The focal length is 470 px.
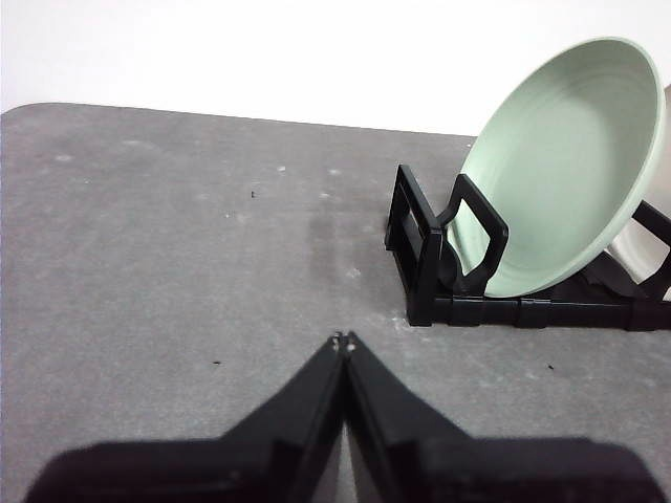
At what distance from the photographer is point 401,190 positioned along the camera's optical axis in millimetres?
406

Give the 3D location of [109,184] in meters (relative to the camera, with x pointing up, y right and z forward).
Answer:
(0.067, -0.232, 0.474)

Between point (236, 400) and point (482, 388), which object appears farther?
point (482, 388)

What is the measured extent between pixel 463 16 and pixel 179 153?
1.433 ft

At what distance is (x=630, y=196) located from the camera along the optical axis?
267mm

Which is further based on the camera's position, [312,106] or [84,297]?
[312,106]

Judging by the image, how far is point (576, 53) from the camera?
1.169ft

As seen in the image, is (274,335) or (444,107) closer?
(274,335)

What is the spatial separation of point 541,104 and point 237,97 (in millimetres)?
457

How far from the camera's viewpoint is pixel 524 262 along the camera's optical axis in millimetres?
351

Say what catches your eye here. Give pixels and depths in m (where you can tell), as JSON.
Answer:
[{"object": "green plate", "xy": [562, 168], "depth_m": 0.358}, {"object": "plate rack", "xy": [440, 252]}]

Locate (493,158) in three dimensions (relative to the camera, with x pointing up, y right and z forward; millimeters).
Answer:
(83, 133, 425)

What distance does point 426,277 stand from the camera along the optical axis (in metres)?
0.330

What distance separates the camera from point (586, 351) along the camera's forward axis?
336 millimetres

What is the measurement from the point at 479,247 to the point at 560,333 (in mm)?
94

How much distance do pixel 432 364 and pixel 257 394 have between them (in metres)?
0.114

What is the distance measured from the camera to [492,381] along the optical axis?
11.81 inches

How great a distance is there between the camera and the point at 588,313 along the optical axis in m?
0.357
